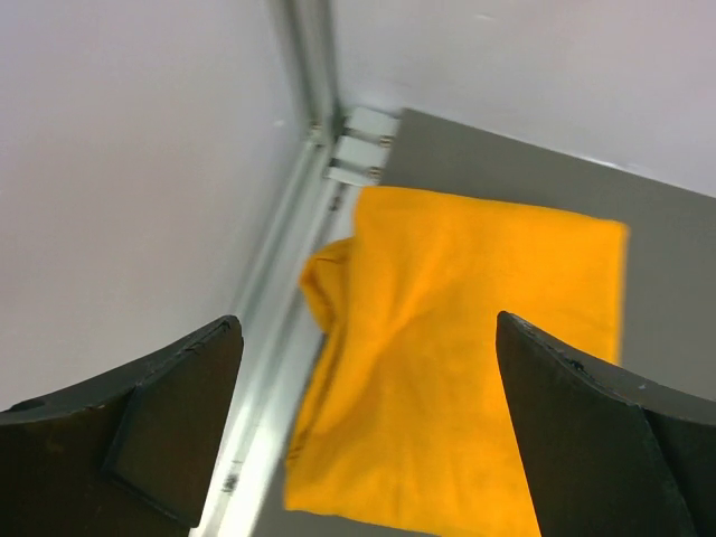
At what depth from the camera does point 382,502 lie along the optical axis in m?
0.23

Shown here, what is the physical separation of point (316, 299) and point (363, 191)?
0.249 ft

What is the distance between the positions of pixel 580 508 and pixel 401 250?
0.19 m

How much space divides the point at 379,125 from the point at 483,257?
0.16 meters

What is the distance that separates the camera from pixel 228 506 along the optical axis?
0.930ft

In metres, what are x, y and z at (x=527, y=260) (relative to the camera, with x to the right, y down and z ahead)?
(0.097, -0.005, 0.257)

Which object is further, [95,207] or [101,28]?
[95,207]

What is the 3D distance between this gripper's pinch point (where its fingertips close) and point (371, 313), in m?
0.11

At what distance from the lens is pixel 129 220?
19.7 centimetres

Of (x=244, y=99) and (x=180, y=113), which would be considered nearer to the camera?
(x=180, y=113)

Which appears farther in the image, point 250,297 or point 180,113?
point 250,297

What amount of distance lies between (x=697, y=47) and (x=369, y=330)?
9.08 inches

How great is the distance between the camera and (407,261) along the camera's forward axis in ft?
0.86

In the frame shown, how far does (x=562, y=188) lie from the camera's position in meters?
0.32

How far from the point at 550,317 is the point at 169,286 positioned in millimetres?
221

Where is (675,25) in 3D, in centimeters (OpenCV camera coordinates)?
(15.7, -12.3, 21.8)

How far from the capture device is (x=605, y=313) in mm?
252

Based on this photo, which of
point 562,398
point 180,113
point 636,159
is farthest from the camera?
point 636,159

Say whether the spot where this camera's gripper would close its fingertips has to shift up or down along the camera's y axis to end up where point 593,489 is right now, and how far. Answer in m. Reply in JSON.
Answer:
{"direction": "down", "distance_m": 0.023}

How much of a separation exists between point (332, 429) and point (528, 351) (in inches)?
6.50

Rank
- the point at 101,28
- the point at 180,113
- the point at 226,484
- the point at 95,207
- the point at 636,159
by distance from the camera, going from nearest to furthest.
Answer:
1. the point at 101,28
2. the point at 95,207
3. the point at 180,113
4. the point at 226,484
5. the point at 636,159

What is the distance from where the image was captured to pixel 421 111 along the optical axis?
1.132 ft

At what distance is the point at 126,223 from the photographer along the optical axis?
19.6 cm

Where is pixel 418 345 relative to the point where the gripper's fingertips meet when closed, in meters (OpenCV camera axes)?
(0.032, 0.026, 0.109)

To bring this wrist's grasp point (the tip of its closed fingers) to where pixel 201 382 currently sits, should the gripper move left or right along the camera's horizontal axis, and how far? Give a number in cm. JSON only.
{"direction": "left", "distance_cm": 4.4}

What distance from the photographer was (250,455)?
0.29m

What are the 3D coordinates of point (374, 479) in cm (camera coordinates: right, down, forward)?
(0.6, 11.3, 23.4)
